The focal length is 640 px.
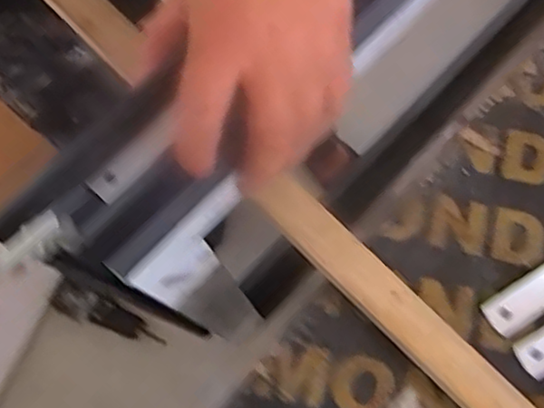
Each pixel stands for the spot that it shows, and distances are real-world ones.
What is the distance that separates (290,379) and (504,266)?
144 millimetres

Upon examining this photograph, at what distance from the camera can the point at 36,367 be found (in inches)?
47.53

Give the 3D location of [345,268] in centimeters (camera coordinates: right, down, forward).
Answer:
(4.2, 3.7, 36.1)

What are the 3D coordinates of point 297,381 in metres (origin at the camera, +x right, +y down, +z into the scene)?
(0.015, 0.101, 0.363)

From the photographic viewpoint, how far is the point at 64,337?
3.966 ft

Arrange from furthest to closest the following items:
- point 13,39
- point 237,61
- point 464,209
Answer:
point 13,39 > point 464,209 > point 237,61

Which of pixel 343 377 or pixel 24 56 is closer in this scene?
pixel 343 377

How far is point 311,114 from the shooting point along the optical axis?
318 millimetres

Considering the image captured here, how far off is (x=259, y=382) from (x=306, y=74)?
0.17 metres

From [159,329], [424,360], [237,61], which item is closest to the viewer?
[237,61]

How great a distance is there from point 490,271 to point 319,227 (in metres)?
0.11

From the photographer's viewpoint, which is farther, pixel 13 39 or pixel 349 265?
pixel 13 39

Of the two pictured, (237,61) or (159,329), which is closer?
(237,61)

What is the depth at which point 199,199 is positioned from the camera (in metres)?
0.34

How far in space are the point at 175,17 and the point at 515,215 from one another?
228 mm

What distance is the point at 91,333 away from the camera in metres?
1.20

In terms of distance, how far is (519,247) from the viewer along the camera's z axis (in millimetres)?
377

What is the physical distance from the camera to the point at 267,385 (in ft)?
1.19

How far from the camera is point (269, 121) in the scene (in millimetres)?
303

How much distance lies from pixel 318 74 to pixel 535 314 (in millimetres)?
192

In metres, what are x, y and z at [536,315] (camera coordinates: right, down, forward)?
(0.156, 0.066, 0.364)

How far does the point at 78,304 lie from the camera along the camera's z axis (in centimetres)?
116.7
